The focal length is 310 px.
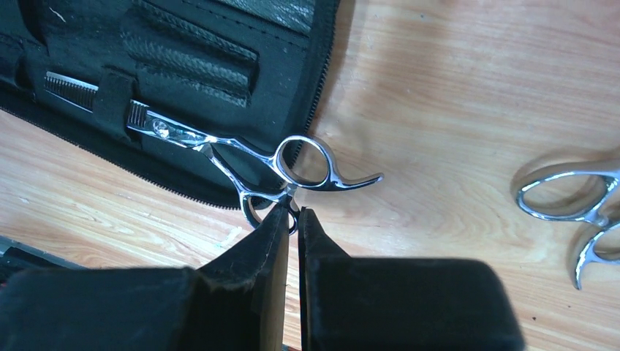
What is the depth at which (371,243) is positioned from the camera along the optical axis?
163mm

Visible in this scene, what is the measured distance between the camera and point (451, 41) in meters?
0.10

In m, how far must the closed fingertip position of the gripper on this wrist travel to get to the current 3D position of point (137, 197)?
0.12

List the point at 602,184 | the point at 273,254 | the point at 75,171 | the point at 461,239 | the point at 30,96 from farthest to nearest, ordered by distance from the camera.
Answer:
the point at 75,171 → the point at 30,96 → the point at 461,239 → the point at 602,184 → the point at 273,254

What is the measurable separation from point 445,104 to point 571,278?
0.10 metres

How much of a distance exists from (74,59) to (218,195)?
0.09 metres

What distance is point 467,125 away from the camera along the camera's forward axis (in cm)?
11.5

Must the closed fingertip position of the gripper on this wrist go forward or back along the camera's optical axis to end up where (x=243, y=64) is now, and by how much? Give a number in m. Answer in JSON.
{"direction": "back", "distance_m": 0.030}

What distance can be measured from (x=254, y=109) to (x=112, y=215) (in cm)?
16.1

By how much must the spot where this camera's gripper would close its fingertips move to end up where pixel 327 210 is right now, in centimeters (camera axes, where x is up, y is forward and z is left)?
(0.0, 1.0, -1.6)

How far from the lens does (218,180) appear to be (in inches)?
6.45

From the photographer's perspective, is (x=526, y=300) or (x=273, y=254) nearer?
(x=273, y=254)

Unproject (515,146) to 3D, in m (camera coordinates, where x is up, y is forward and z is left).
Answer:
(0.010, 0.114, -0.076)

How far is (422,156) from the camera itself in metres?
0.13

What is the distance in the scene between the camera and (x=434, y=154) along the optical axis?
125 mm

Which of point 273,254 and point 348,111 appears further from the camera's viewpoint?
point 348,111

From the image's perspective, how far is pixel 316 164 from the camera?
0.477ft

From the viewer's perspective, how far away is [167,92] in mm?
140

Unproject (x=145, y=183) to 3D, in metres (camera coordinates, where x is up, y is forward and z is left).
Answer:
(-0.006, 0.193, 0.100)

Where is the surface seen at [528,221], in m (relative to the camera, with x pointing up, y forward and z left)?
(-0.020, 0.129, -0.092)

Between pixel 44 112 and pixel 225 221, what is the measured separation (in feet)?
0.37

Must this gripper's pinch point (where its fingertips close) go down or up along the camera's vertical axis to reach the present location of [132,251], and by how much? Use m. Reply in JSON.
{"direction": "down", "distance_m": 0.044}

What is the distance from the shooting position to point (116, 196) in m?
0.21

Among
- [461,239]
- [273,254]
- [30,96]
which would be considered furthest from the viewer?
[30,96]

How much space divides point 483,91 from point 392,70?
1.25 inches

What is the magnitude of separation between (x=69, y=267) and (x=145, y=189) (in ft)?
0.63
